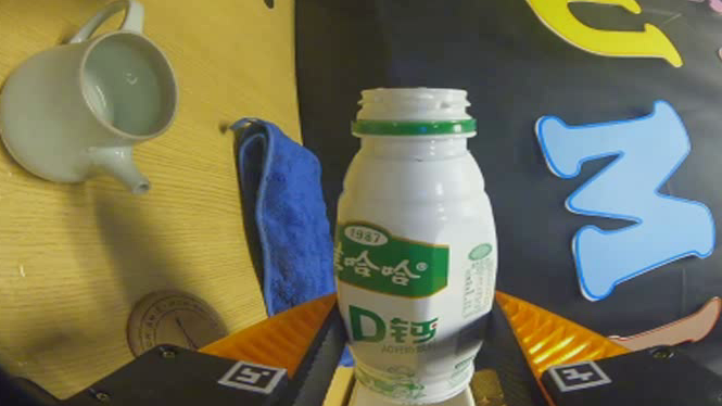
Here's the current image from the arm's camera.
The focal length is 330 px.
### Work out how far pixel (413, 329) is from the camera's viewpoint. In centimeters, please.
~10.6 cm

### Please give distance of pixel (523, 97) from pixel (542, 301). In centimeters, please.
~35.0 cm

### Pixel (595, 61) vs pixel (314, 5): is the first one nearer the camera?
yep

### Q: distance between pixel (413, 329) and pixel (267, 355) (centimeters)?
~5.2 cm

